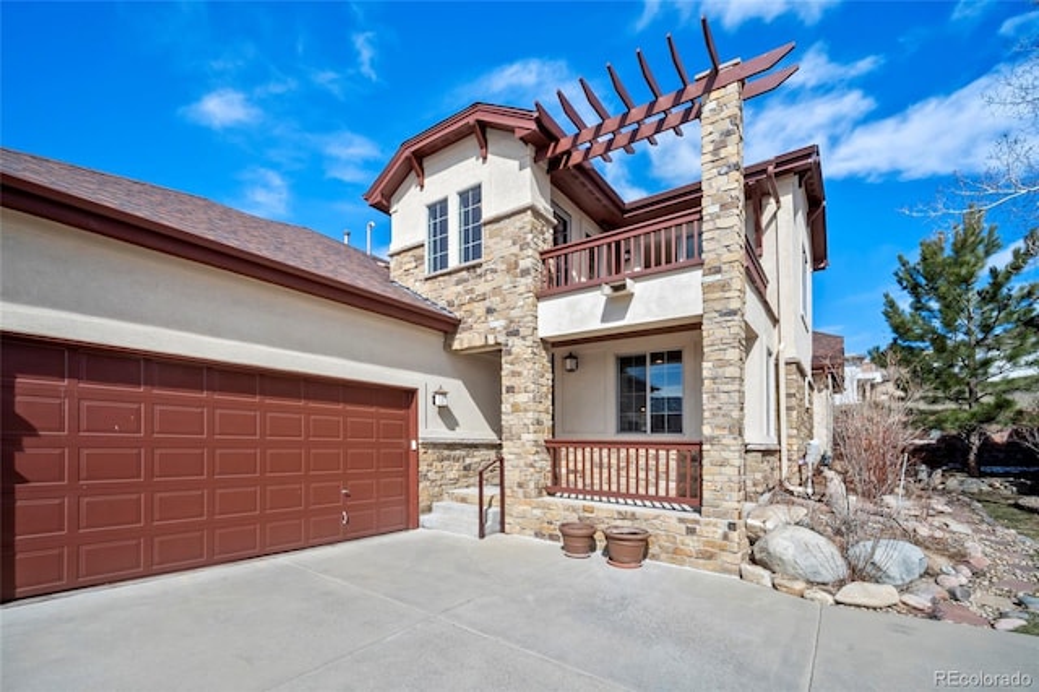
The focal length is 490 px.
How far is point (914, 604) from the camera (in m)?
5.277
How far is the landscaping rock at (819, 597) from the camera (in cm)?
557.4
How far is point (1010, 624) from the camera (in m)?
4.852
